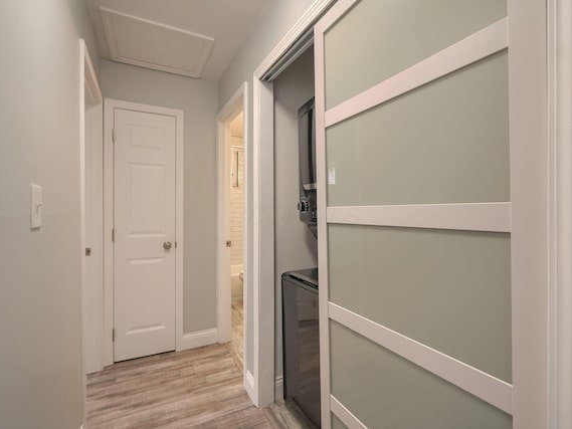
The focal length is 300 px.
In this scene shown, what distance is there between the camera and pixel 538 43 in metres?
0.55

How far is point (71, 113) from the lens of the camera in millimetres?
1481

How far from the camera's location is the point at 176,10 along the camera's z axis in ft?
6.20

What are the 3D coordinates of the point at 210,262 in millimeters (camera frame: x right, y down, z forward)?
(-722, 465, 2873)

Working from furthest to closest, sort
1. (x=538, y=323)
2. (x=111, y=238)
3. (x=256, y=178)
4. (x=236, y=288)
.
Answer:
(x=236, y=288), (x=111, y=238), (x=256, y=178), (x=538, y=323)

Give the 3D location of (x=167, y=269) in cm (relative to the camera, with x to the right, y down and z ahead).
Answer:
(-106, 50, 269)

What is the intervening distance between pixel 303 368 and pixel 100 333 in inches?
69.5

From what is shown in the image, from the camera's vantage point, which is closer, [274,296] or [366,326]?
[366,326]

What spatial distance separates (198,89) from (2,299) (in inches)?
98.4

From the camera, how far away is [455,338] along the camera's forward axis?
2.43 feet

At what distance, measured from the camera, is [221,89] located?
279cm

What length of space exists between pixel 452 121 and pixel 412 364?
697mm

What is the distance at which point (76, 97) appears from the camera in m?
1.58

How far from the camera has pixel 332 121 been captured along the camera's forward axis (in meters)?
1.19

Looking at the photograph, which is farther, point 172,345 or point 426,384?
point 172,345

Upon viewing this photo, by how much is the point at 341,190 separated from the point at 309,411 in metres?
1.27

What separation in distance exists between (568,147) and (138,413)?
7.95ft

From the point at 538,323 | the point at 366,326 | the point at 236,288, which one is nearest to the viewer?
the point at 538,323

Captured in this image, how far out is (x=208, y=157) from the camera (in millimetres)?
2867

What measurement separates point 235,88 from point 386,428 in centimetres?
236

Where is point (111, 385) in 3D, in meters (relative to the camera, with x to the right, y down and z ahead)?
(-1.28, 1.25, 2.21)

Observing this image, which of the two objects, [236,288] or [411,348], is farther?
[236,288]

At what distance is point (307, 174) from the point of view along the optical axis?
178 centimetres
